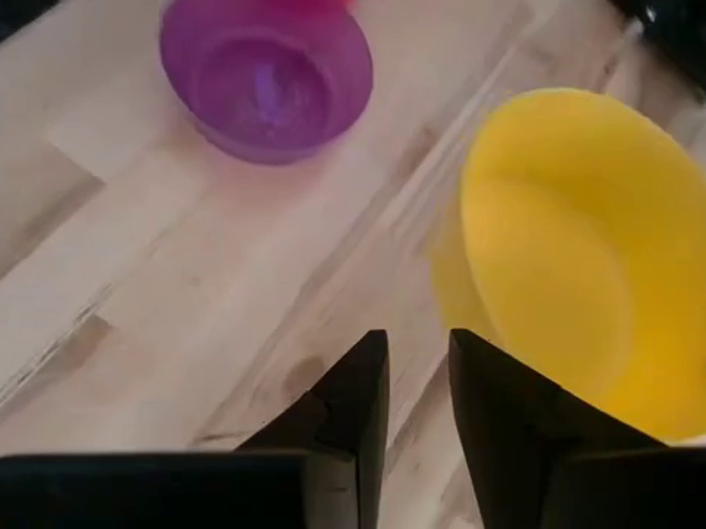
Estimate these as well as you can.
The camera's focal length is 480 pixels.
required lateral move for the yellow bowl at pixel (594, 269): Right.
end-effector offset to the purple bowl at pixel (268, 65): 3.3 inches left; 2.7 inches up; 9.8 inches forward.
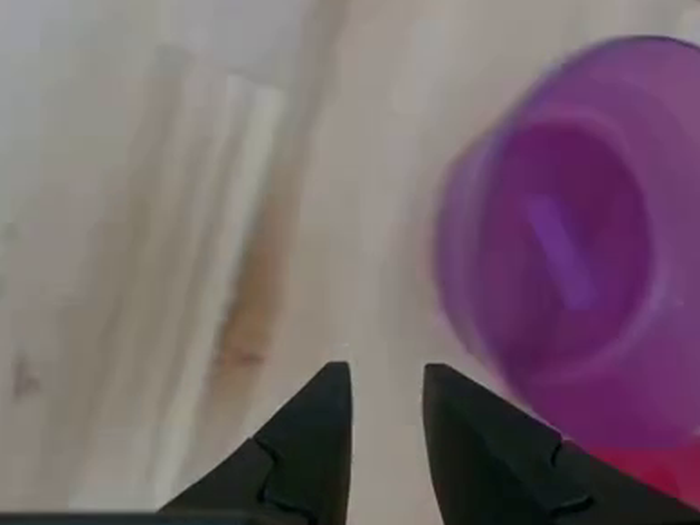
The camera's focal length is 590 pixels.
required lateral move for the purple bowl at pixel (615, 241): Right.
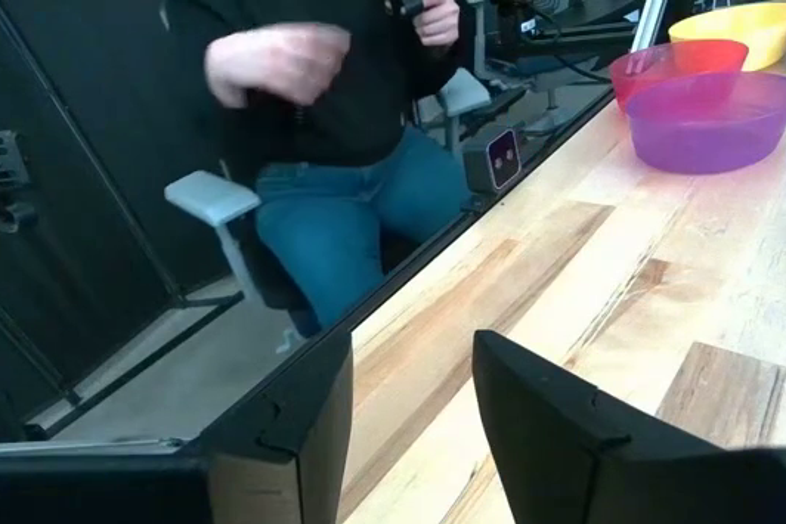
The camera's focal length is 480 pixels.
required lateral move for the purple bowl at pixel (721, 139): Right.
